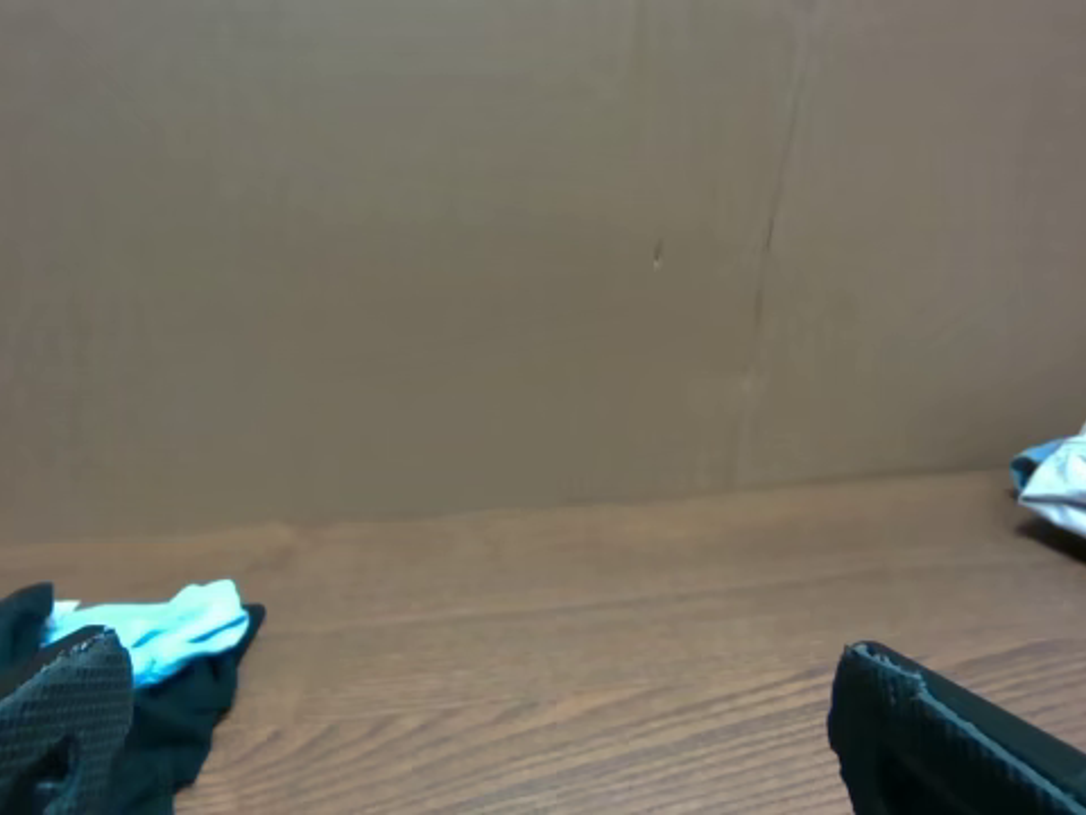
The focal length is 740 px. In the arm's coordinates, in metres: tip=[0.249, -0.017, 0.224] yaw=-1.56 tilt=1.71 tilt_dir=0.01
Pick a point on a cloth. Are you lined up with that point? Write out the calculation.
Cloth: pixel (179, 630)
Spot straight below the gripper: below the image
Offset right in the image ~ -0.183 m
Offset up in the image ~ 0.296 m
Image right, in the arm's axes = (cos(yaw), sin(yaw)) = (cos(-1.56), sin(-1.56)) = (0.011, -1.000)
Image up, in the arm's axes = (-sin(yaw), cos(yaw)) = (1.000, 0.011)
Move = offset right * image right + offset up * image up = -0.183 * (0.011, -1.000) + 0.296 * (1.000, 0.011) = (0.294, 0.186) m
Target = tip + move = (0.249, -0.017) + (0.294, 0.186) = (0.543, 0.169) m
Distance to move = sqrt(0.294**2 + 0.186**2) = 0.348 m
Lined up (within 0.02 m)? 0.348 >= 0.02, so no
